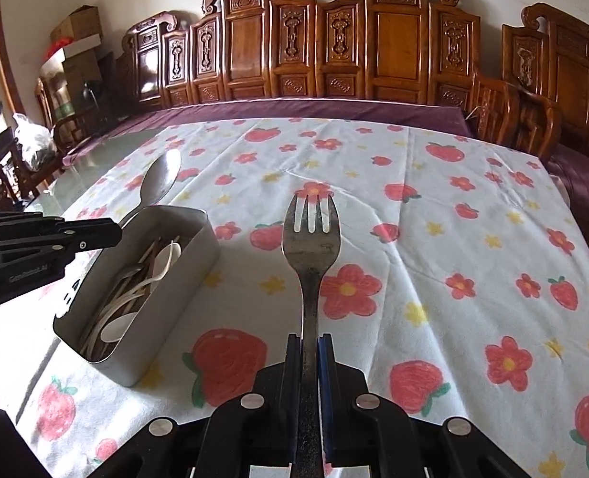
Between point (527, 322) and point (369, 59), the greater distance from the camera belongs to point (369, 59).
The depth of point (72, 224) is seventeen centimetres.
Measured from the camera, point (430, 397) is nineteen centimetres away.
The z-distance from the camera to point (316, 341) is eleven centimetres.
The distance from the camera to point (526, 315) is twenty-three centimetres.
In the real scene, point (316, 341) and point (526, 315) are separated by twenty-six centimetres, point to point.
